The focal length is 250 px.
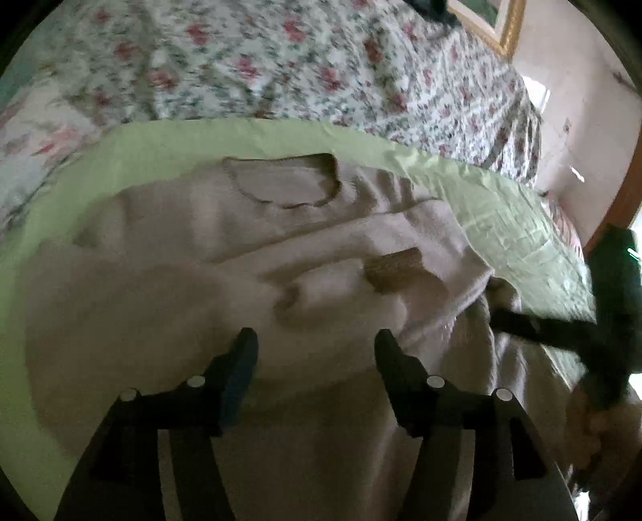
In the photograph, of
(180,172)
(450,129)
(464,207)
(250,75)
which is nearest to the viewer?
(180,172)

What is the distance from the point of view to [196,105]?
12.75 inches

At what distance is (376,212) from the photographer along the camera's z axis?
0.905ft

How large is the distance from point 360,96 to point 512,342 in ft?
1.510

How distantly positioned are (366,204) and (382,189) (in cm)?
4.5

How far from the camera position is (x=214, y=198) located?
231 millimetres

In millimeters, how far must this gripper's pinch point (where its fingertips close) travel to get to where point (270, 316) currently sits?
50

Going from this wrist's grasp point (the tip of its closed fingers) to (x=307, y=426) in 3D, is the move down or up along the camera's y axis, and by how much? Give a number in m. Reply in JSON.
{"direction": "down", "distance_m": 0.062}

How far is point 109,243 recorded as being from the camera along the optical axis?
0.519 feet

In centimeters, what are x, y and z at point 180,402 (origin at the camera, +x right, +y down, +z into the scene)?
(-4.4, 4.3, 6.2)

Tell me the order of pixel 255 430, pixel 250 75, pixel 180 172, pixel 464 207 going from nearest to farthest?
pixel 255 430, pixel 180 172, pixel 250 75, pixel 464 207

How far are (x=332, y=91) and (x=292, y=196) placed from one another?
0.862ft

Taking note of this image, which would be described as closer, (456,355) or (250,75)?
(456,355)

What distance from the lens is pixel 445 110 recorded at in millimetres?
421

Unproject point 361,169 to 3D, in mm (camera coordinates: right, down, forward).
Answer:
(61, -138, 318)

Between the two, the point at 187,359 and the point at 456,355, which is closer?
the point at 187,359

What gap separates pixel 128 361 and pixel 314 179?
10.87 inches

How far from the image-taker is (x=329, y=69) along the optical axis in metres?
0.327

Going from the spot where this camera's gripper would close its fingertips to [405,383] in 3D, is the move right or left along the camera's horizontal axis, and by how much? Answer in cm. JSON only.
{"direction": "right", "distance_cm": 3.1}

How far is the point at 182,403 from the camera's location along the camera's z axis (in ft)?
0.203

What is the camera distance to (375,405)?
13.6 cm

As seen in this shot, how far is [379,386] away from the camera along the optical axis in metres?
0.144

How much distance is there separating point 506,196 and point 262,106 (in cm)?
60.1

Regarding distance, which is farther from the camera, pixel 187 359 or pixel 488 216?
pixel 488 216

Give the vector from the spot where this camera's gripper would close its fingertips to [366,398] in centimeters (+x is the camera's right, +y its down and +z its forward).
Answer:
(3.1, 4.8, 0.9)

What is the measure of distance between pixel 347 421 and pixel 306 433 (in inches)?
1.04

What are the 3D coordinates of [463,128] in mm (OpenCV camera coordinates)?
(367, -355, 467)
